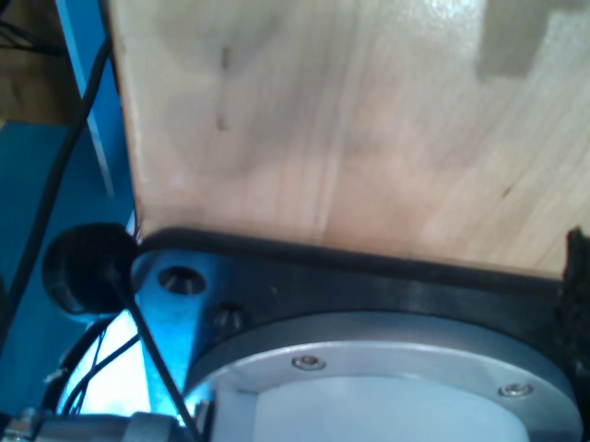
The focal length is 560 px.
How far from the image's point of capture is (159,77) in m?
0.101

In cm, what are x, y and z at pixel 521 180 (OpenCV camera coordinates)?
(4.5, -0.9, 11.1)

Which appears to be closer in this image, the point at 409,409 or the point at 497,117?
the point at 497,117

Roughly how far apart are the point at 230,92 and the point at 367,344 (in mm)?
68

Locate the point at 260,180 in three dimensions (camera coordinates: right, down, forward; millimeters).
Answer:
(-7, -9, 117)

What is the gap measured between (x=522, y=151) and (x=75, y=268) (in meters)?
0.104

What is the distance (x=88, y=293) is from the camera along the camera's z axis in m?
0.137

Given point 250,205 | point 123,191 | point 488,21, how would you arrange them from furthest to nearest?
point 123,191, point 250,205, point 488,21

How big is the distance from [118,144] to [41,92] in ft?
0.899

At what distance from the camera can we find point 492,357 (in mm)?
135

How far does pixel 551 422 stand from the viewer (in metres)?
0.158

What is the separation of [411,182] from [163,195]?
53mm

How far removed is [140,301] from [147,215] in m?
0.028

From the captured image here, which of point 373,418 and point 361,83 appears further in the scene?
point 373,418

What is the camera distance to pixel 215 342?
0.150 m

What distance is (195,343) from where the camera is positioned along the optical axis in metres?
0.155

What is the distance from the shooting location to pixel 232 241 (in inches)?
5.11

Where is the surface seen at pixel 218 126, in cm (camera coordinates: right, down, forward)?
(-1.4, -1.9, 10.8)

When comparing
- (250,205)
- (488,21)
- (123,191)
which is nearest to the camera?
(488,21)

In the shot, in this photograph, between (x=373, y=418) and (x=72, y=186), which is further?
(x=72, y=186)

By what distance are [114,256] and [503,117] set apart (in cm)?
9.7

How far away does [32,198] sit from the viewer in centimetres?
124.4

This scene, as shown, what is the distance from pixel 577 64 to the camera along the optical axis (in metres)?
0.092
